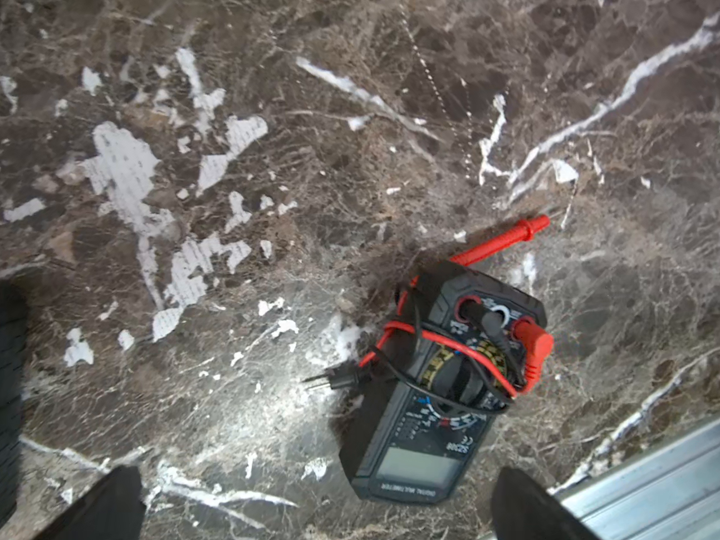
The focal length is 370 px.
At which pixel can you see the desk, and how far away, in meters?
(371, 30), 0.199 meters

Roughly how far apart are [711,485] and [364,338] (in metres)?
0.269

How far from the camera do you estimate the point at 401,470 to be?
189mm

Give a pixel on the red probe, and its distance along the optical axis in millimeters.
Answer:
[504,239], 217 millimeters

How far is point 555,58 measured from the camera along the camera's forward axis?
22.7 centimetres

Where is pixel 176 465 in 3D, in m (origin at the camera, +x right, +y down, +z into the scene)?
(-0.102, 0.101, 0.194)

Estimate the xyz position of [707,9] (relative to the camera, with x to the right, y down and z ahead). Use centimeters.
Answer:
(20.0, -14.2, 24.8)

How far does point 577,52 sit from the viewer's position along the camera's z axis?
230mm

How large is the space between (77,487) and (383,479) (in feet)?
0.535

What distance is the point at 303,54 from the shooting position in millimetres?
192

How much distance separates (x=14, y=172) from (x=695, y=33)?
38.0 centimetres

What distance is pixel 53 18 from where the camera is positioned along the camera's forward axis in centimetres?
16.1

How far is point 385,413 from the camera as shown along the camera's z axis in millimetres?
177

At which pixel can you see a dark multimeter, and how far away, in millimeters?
[440, 394], 180 millimeters

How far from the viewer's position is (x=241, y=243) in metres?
0.192

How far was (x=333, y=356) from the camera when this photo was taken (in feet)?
0.691

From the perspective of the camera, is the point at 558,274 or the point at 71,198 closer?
the point at 71,198

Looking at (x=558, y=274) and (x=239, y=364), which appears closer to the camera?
(x=239, y=364)

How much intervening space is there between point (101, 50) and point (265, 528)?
253 mm
